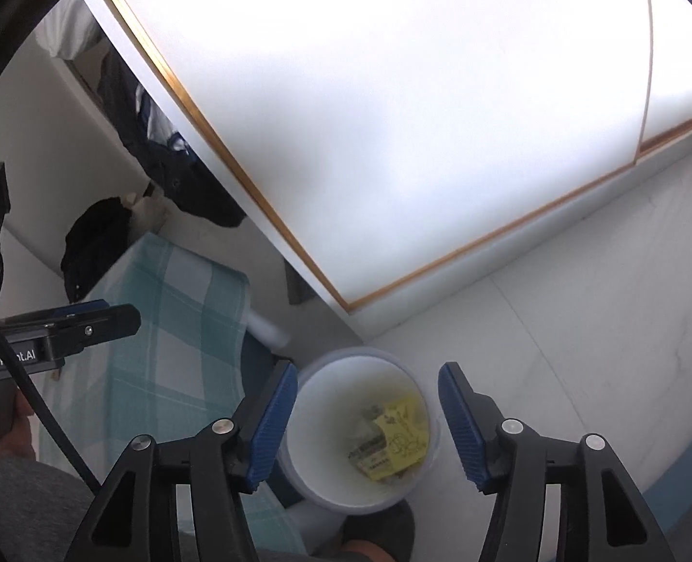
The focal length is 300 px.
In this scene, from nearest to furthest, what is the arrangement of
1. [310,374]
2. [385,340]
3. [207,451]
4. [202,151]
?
[207,451], [202,151], [310,374], [385,340]

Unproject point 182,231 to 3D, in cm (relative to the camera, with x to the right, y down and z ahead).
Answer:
(-84.2, -25.6, 134.8)

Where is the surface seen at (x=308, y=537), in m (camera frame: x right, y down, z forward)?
(-0.062, 0.358, 0.301)

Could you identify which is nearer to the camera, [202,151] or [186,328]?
[202,151]

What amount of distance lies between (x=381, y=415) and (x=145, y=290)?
0.389 m

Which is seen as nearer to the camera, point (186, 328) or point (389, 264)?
point (186, 328)

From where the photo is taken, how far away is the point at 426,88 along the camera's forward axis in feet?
0.873

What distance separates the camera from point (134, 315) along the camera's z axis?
0.534 feet

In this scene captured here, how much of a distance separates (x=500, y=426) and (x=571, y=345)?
525 mm

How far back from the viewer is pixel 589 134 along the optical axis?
34.5cm

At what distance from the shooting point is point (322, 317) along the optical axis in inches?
27.17

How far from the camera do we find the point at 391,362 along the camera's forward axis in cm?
33.8

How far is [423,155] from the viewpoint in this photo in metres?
0.333

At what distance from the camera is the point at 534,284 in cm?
52.3

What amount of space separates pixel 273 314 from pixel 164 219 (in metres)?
1.289

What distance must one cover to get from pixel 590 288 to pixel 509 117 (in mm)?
399

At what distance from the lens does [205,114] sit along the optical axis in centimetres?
22.9

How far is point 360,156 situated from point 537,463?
1.060ft

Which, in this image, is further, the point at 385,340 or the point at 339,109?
the point at 385,340

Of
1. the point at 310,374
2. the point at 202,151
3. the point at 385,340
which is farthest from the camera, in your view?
the point at 385,340

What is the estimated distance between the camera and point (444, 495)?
39.1 centimetres

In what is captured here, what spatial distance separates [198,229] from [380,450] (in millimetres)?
1233

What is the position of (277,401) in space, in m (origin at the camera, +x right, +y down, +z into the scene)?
(-0.024, 0.040, 0.092)
